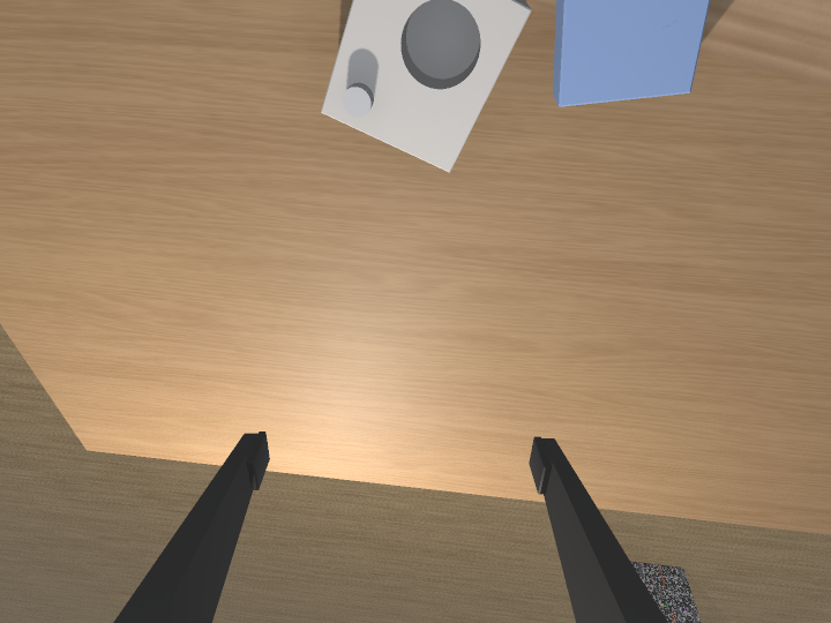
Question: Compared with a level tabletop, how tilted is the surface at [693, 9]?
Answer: 0°.

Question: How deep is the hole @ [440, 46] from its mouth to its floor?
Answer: 0.02m.

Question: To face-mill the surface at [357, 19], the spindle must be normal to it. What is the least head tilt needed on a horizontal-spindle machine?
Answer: 90°.

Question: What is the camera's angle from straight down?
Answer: 39°.

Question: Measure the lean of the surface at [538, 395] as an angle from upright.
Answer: 90°.

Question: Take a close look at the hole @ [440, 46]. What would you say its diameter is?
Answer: 0.03m.

